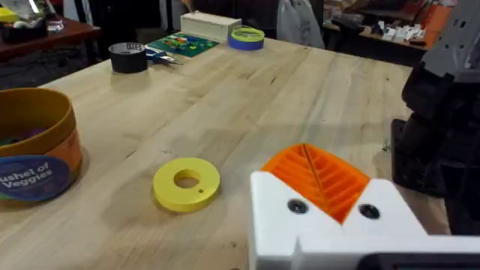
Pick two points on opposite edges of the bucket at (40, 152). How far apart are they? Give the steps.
True size ~ 15.1 cm
Edge pixels: (41, 88), (41, 200)
Apparent size = 200 - 88 = 112 px
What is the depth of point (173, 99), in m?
0.576
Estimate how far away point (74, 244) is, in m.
0.297
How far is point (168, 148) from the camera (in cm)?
44.5
